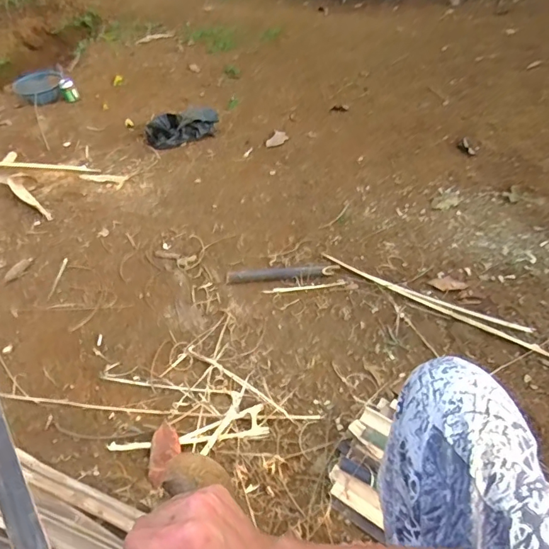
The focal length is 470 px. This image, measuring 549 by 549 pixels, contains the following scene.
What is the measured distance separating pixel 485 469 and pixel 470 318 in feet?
2.70

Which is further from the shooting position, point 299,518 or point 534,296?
point 534,296

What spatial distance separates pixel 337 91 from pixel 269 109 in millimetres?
434

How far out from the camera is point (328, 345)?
3.892ft

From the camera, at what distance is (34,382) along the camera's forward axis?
112.2 centimetres

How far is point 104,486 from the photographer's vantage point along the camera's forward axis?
3.066 feet

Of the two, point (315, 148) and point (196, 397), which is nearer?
point (196, 397)

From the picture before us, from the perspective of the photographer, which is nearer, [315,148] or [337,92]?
[315,148]

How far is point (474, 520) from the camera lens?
44.4cm

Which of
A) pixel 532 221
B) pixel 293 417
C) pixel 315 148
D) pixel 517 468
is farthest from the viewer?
pixel 315 148

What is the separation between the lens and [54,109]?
2219mm

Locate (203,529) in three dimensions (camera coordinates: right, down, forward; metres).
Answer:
(-0.051, 0.184, 0.341)

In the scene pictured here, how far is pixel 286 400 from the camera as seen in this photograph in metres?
1.09

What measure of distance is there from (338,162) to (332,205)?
0.935 ft

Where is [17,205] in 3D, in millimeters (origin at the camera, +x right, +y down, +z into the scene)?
(-911, -245, 1682)

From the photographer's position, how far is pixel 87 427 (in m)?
1.03

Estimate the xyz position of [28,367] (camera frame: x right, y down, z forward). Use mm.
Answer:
(-600, 228, 1153)

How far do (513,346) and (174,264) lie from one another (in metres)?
0.94

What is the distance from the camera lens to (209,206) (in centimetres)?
164.6

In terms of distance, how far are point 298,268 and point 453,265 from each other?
1.486 feet

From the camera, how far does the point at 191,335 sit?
1221 millimetres

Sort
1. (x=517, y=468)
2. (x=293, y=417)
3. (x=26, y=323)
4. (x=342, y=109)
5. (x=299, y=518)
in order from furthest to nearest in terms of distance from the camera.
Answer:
(x=342, y=109), (x=26, y=323), (x=293, y=417), (x=299, y=518), (x=517, y=468)

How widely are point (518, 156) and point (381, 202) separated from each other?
0.63m
